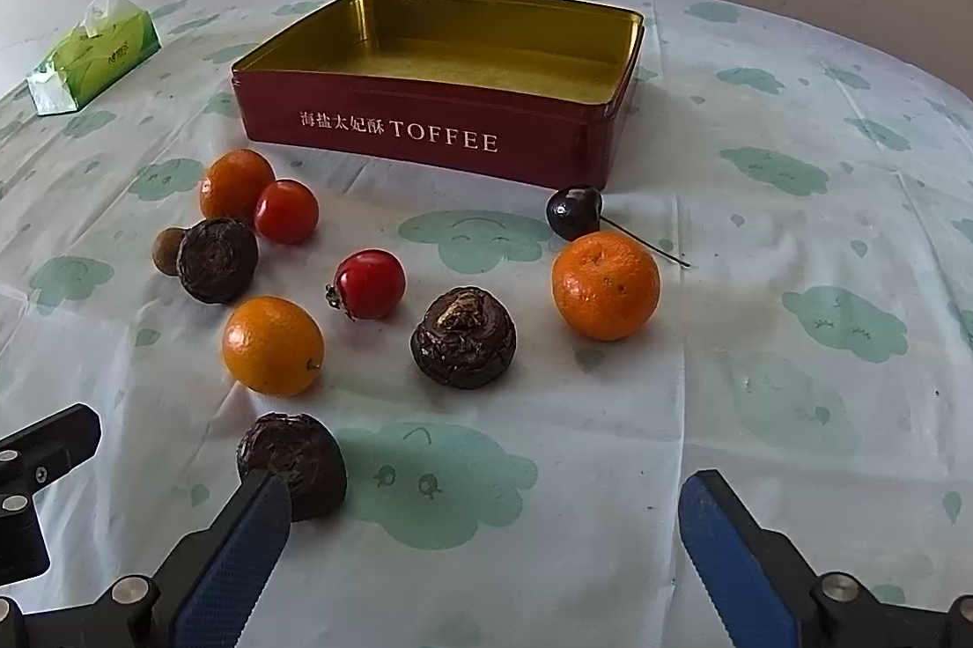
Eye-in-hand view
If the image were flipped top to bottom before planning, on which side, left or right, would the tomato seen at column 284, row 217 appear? left
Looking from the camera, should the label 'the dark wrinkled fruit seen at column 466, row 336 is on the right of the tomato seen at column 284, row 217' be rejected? no
